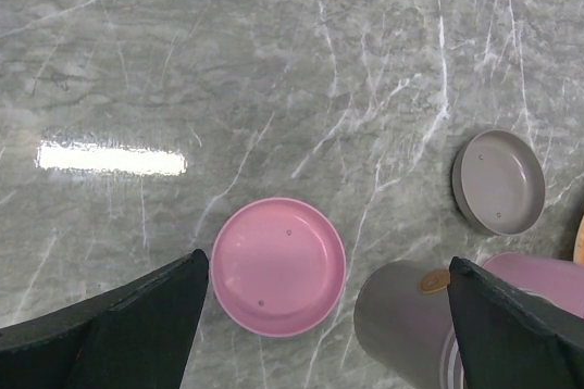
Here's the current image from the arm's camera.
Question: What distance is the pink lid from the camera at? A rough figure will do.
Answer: about 362 millimeters

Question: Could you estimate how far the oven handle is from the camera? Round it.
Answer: no oven handle in this image

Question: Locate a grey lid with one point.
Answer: (499, 182)

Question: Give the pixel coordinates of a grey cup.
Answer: (415, 326)

